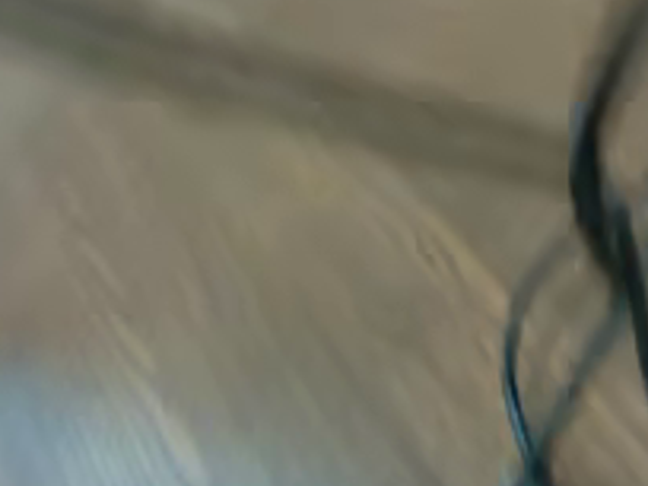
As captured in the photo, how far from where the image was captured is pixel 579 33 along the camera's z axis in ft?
1.441

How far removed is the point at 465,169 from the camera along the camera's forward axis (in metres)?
0.455

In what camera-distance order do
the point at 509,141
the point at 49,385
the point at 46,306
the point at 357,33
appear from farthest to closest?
the point at 46,306 > the point at 49,385 > the point at 357,33 > the point at 509,141

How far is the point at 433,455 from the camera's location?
1.286 ft

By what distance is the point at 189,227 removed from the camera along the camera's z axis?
615 mm

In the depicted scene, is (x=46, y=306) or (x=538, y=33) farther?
(x=46, y=306)

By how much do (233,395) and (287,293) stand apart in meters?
0.054

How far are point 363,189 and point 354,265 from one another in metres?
0.043

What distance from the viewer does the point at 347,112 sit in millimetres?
549

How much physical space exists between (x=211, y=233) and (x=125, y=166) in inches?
5.63

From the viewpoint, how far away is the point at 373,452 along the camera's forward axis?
41.7 cm

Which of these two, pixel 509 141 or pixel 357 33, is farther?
pixel 357 33

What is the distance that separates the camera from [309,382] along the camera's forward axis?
468mm

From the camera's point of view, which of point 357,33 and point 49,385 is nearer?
point 357,33

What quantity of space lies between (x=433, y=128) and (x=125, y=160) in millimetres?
291

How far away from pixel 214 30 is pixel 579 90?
34.6 centimetres

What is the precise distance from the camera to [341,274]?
48.6 cm

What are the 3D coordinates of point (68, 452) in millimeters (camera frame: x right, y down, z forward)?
(-132, 113, 595)

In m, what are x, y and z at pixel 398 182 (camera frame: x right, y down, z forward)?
(0.036, -0.028, 0.487)

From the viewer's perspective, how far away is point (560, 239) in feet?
1.285

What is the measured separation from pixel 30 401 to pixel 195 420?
17.6 cm

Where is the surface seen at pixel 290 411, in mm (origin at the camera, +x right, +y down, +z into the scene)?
(-12, 74, 468)

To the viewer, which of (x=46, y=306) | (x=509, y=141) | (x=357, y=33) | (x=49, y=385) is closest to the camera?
(x=509, y=141)
